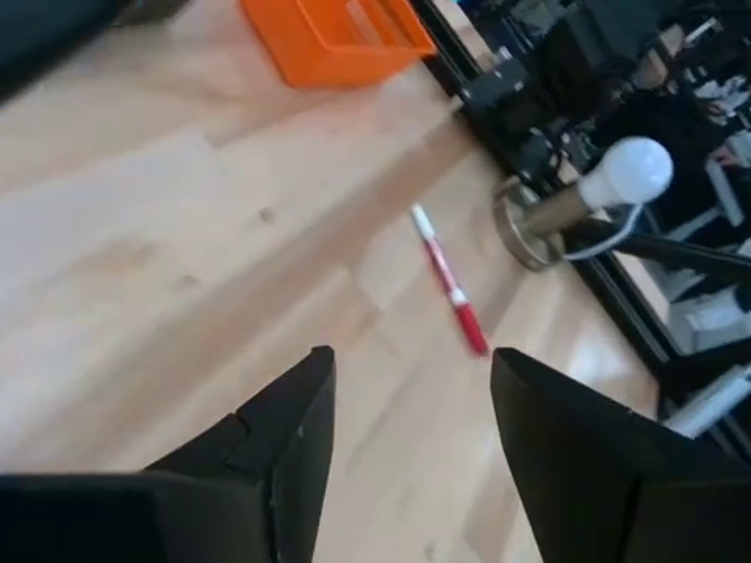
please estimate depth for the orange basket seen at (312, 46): 35.7 cm
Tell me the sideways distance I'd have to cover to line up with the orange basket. 5.4 cm left
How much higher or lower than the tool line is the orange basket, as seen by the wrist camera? 9.3 cm up
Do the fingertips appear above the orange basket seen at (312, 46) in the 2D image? no
